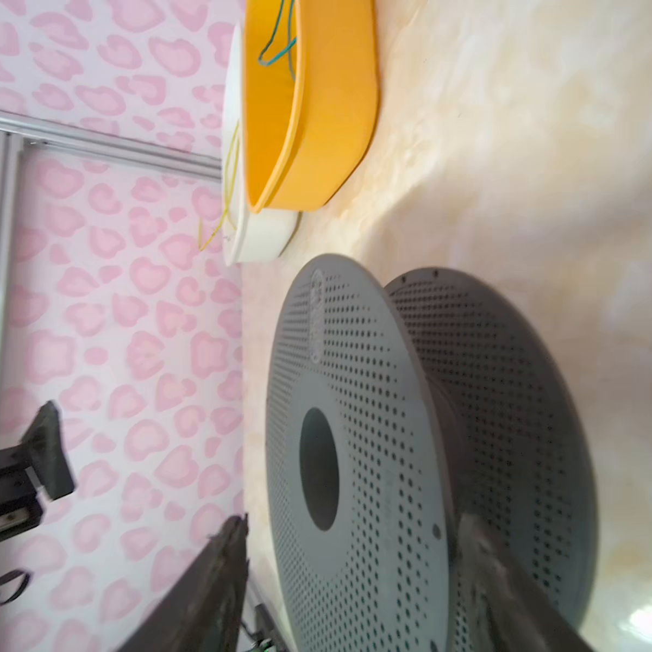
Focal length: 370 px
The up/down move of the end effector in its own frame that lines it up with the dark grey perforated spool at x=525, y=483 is 2.8 cm down.
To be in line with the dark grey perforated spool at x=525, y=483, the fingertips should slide 7.0 cm right.
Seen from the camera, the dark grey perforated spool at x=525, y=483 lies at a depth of 14.3 cm.
